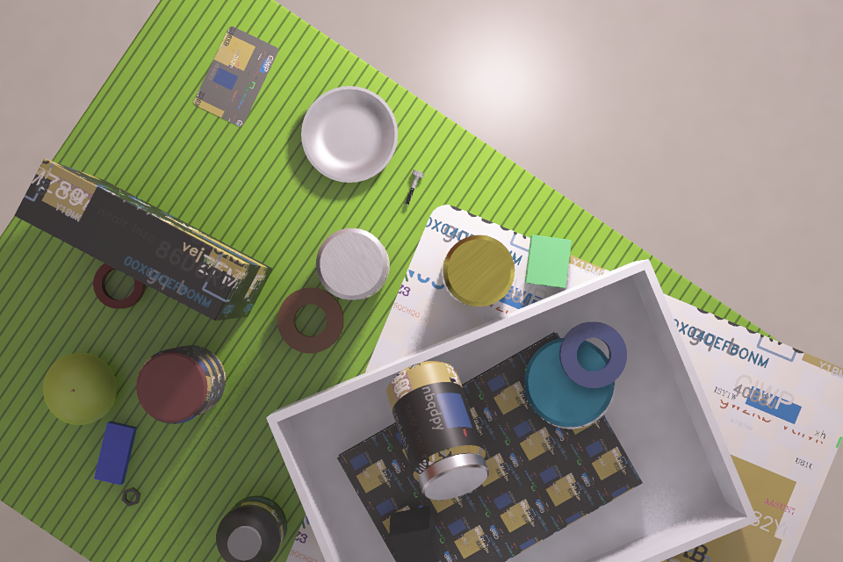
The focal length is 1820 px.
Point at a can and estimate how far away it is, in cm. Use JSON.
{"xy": [564, 392], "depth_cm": 170.9}
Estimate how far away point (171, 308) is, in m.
1.790
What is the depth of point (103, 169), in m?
1.791
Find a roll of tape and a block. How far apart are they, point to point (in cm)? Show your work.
Roll of tape: at (610, 366), depth ≈ 168.6 cm
Block: at (115, 452), depth ≈ 176.7 cm
Offset across the image ≈ 48.0 cm
Depth offset = 176.7 − 168.6 = 8.1 cm
Total distance = √(offset across the image² + depth offset²) = √(48.0² + 8.1²) = 48.7 cm
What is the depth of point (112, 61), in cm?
243.7
